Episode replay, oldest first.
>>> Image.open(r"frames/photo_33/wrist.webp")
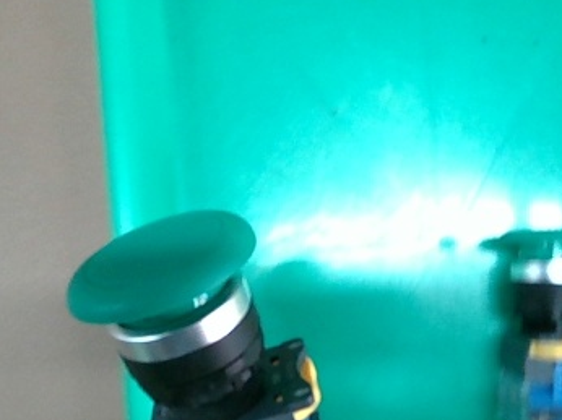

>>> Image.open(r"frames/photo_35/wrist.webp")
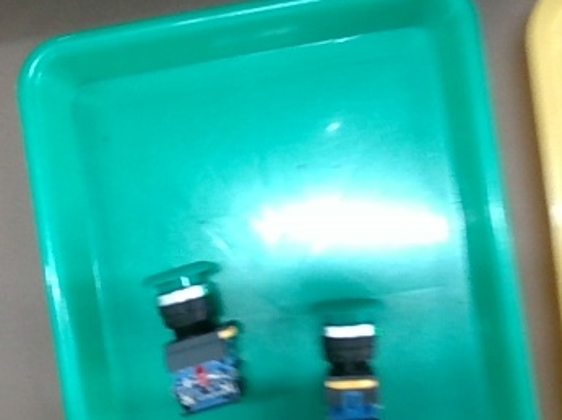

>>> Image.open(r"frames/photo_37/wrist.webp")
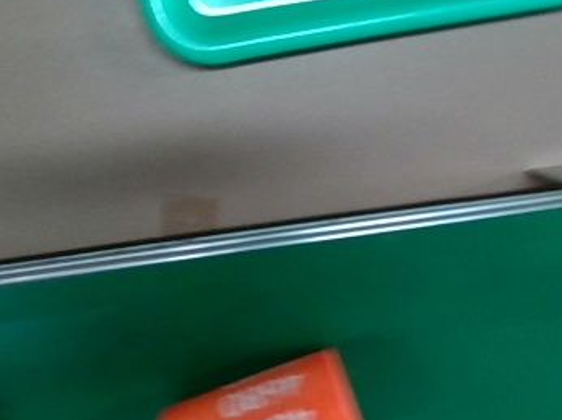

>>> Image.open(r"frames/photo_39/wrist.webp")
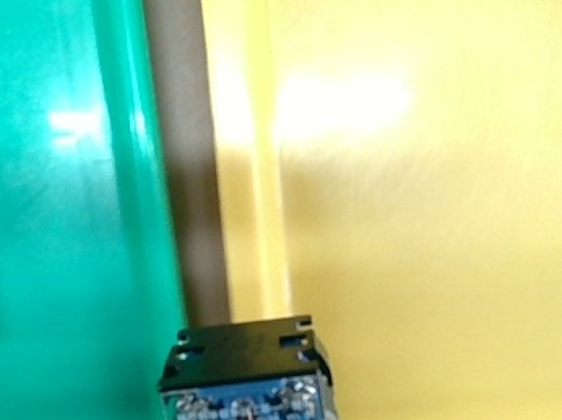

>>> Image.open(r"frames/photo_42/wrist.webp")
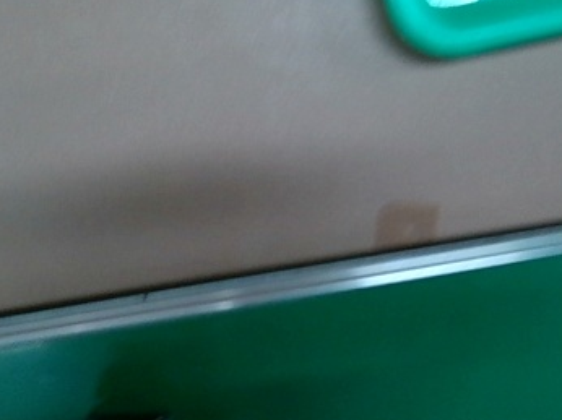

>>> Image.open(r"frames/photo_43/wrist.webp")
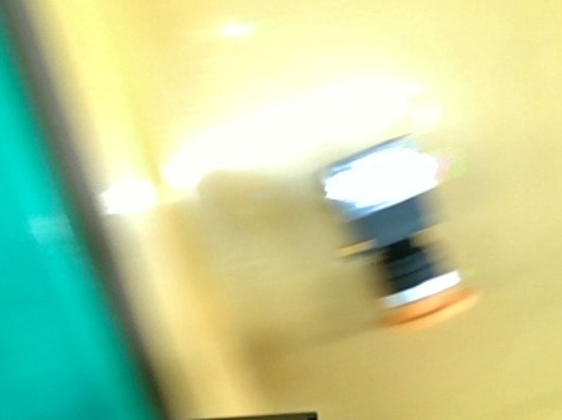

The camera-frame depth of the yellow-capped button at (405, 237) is 11 in.
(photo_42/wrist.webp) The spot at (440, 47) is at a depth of 11 in.
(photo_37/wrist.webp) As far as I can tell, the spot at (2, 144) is 13 in from the camera.
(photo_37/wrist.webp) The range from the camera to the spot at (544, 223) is 11 in.
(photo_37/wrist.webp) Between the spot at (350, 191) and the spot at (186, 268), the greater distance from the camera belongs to the spot at (350, 191).
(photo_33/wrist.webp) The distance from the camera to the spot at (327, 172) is 10 in.
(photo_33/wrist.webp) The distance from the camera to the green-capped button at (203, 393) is 5 in.
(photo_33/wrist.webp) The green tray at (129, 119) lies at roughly 10 in from the camera.
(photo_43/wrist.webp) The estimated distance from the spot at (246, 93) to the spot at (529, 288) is 6 in.
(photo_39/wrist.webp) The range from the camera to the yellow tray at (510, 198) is 11 in.
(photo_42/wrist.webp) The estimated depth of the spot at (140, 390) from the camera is 10 in.
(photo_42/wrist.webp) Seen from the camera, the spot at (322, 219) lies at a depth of 12 in.
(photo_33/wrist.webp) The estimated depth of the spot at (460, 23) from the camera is 10 in.
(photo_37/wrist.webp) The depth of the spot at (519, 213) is 11 in.
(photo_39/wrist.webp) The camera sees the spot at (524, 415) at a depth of 11 in.
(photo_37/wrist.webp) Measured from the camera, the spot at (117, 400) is 11 in away.
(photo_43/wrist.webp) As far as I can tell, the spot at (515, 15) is 11 in from the camera.
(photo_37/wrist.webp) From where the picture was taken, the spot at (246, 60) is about 13 in away.
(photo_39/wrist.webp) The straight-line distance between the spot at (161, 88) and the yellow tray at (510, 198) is 6 in.
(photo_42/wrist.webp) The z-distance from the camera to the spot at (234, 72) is 11 in.
